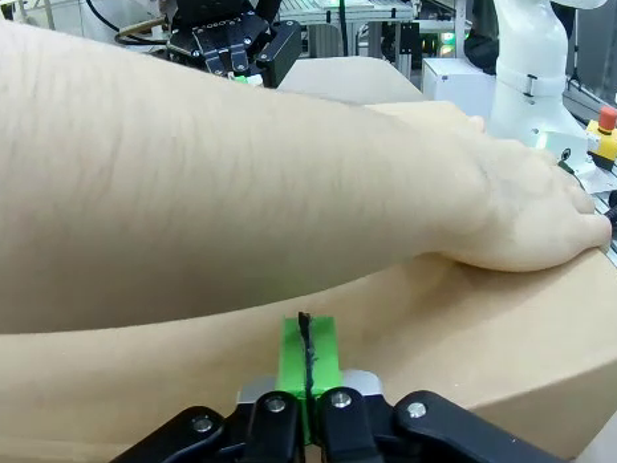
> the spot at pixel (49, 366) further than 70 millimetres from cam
yep
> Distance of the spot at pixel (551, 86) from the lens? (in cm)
62.5 centimetres
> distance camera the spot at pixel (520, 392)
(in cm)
15.4 centimetres
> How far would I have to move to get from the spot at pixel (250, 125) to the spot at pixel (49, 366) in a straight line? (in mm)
120 millimetres
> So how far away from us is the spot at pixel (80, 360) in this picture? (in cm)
16.3 centimetres
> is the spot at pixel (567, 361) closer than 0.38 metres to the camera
yep
